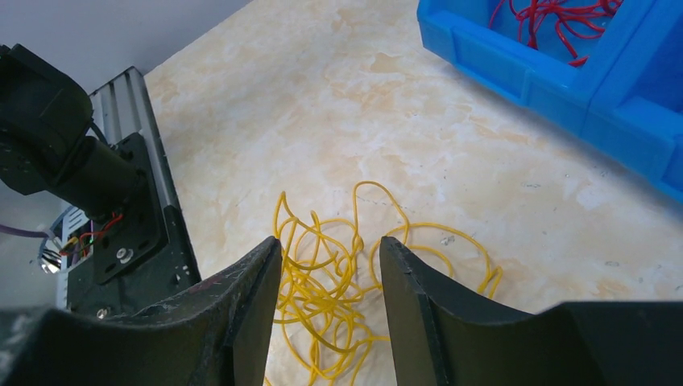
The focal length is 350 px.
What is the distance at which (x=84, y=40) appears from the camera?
1.699 feet

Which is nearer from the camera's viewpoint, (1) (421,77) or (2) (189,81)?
(1) (421,77)

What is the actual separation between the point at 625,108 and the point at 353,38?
0.286 meters

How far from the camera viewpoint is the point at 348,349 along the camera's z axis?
20.5 cm

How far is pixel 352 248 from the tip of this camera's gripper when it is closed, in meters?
0.096

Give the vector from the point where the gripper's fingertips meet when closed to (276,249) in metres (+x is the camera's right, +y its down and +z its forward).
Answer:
(-0.021, 0.000, -0.017)

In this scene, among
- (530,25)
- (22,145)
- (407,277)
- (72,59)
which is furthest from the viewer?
(72,59)

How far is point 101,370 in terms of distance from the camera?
40 millimetres

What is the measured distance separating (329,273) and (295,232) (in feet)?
0.157

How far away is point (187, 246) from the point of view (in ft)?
1.004

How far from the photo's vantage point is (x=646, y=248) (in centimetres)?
18.1

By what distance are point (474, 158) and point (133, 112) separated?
459 millimetres

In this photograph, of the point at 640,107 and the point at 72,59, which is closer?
the point at 640,107

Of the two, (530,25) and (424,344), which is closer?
(424,344)

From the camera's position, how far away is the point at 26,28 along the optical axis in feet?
1.575

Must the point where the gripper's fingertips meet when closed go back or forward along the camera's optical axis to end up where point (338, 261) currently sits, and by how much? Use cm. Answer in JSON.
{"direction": "forward", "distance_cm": 9.3}

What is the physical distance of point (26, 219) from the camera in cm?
41.6

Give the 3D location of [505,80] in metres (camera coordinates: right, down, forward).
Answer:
(0.109, -0.077, 0.231)

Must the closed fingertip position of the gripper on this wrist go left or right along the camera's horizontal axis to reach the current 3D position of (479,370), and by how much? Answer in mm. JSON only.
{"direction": "right", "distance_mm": 26}

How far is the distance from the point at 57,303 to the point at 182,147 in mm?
189

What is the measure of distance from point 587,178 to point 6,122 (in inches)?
15.70

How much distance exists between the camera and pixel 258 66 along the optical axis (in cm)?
42.9

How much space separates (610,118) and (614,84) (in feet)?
0.054

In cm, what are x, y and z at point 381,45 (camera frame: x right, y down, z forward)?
(4.1, -15.6, 36.1)

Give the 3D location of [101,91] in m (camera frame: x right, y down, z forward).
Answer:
(-0.391, -0.170, 0.559)

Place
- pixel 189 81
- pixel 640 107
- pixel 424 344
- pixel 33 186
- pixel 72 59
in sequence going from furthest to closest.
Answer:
pixel 72 59 → pixel 189 81 → pixel 33 186 → pixel 640 107 → pixel 424 344

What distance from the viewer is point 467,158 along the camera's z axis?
0.250 metres
